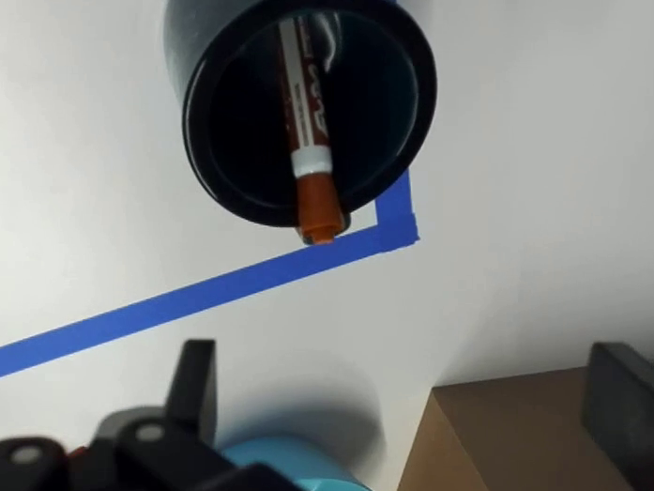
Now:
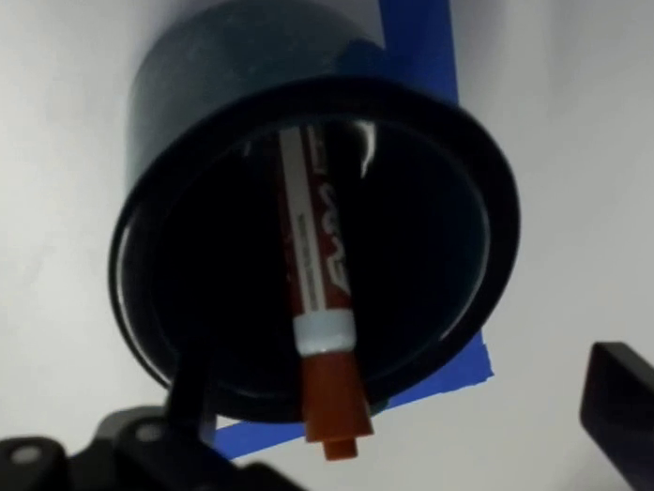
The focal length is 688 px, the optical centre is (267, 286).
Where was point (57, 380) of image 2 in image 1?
[97, 235]
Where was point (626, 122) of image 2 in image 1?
[516, 37]
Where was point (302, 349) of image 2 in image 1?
[297, 172]
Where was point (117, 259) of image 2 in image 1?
[190, 100]
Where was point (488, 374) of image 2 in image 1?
[415, 238]
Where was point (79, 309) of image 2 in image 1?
[117, 175]
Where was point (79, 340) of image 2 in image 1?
[116, 201]
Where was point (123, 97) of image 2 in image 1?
[161, 7]
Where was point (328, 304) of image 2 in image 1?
[315, 142]
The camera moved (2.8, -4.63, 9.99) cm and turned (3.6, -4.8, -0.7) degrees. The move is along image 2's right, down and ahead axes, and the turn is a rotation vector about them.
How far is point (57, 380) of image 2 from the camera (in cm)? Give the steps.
Same point in image 1: (97, 235)
Lens distortion: small
Corrected for the turn = (97, 235) rotated by (-3.6, 4.8, 0.7) degrees = (158, 277)
Shift in y = 277 - 380 = -103 px
Pixels from centre = 277 - 286 = -9 px
Depth = (focal length · move down - pixels from centre · move ahead) / shift = (688 · (-4.63) - (-9) · 9.99) / (-103) = (-3185.44 - (-89.91)) / (-103) = -3095.53 / (-103) = 30.1 cm
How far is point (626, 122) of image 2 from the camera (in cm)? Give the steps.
Same point in image 1: (516, 37)
Lens distortion: small
Corrected for the turn = (516, 37) rotated by (-3.6, 4.8, 0.7) degrees = (580, 81)
Shift in x = 580 - 626 = -46 px
Pixels from centre = 580 - 267 = 313 px
Depth = (focal length · move right - pixels from centre · move ahead) / shift = (688 · 2.8 - 313 · 9.99) / (-46) = (1926.4 - 3126.87) / (-46) = -1200.47 / (-46) = 26.1 cm
